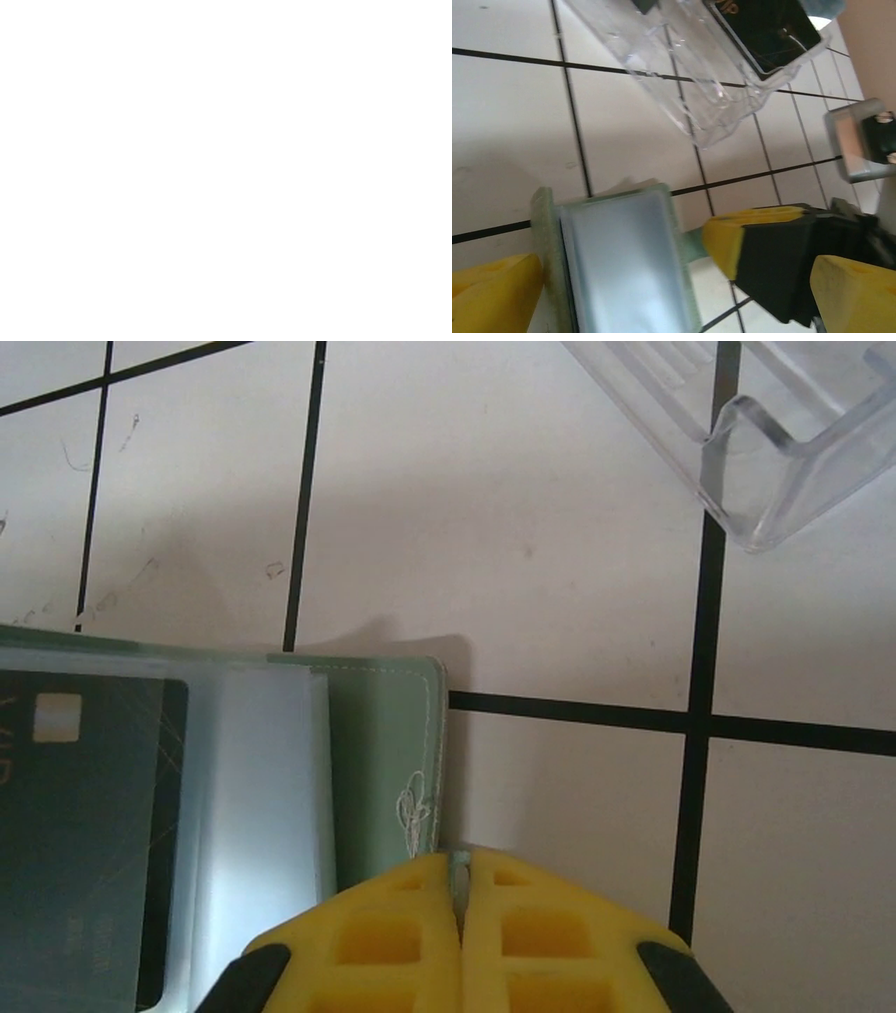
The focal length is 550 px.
1. How far to the side of the end effector does the card holder at (380, 763) lie?
1.8 centimetres left
